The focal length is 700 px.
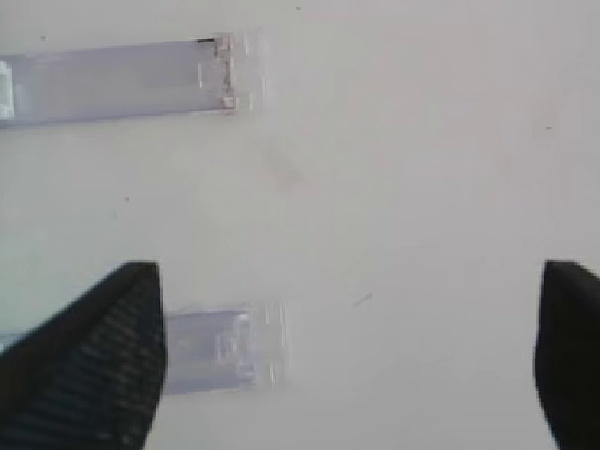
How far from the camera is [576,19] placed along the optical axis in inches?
12.58

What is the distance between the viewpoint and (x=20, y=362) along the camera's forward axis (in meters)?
0.089

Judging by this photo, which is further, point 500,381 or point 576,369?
point 500,381

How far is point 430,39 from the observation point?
0.323 meters

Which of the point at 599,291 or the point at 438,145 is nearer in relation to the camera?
the point at 599,291

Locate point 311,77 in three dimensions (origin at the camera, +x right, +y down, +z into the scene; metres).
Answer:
(0.005, -0.069, 0.326)

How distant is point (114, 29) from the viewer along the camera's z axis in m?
0.330

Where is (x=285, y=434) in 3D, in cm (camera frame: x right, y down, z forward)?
(-0.6, 9.3, 32.8)

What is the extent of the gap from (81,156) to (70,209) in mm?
24

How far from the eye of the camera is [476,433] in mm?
323

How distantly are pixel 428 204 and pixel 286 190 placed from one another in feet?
0.216

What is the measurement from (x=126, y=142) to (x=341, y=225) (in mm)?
106

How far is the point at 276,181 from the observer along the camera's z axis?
0.327 m

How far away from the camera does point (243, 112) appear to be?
0.328 m

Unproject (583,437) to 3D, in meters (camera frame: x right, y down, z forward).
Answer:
(0.041, 0.031, 0.103)

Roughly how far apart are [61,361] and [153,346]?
0.031 metres

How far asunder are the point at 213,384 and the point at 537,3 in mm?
231

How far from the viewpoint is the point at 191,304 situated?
329 millimetres

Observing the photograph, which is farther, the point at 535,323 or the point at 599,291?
the point at 535,323

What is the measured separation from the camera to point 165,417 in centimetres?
33.0

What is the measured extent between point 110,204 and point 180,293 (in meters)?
0.051
